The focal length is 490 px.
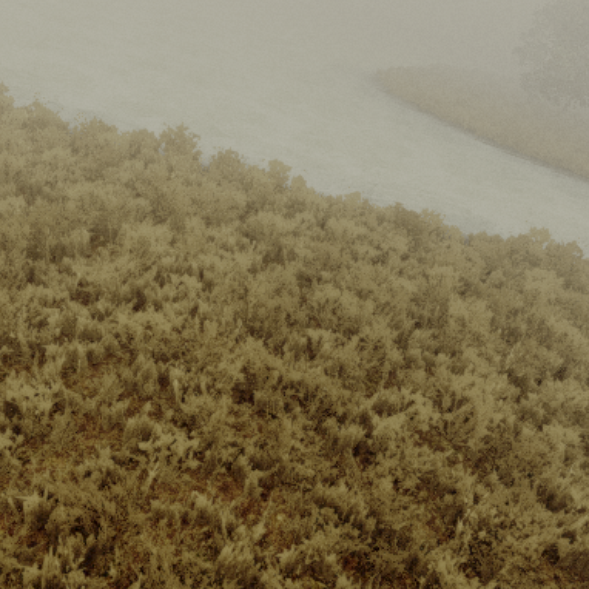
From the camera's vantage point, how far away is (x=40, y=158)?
26.5 feet

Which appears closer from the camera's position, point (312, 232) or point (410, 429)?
point (410, 429)

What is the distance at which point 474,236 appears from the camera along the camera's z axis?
34.1 ft

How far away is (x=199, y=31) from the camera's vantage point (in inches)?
1058

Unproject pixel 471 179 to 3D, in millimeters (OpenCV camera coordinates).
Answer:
(5936, -3886, 15994)

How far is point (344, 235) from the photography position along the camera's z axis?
843cm

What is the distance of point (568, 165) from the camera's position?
20736 millimetres

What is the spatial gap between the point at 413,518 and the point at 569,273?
270 inches

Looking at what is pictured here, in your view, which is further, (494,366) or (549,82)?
(549,82)

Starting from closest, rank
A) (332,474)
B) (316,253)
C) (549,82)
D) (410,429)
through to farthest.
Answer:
(332,474) < (410,429) < (316,253) < (549,82)

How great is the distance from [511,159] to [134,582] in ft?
66.4

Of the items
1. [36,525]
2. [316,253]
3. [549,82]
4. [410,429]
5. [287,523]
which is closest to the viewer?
[36,525]

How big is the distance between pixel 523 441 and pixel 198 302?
393 centimetres

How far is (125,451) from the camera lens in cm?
438

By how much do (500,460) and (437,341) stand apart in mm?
1688

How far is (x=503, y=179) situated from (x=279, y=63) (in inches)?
537

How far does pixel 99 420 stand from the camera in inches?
189

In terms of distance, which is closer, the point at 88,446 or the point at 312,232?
the point at 88,446

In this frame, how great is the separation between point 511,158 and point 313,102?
852 centimetres

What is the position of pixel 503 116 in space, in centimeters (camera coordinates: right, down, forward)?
(1142, -975, 2560)

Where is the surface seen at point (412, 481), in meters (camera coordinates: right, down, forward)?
(1.12, 1.74, 4.82)

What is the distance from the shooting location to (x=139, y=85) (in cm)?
1529
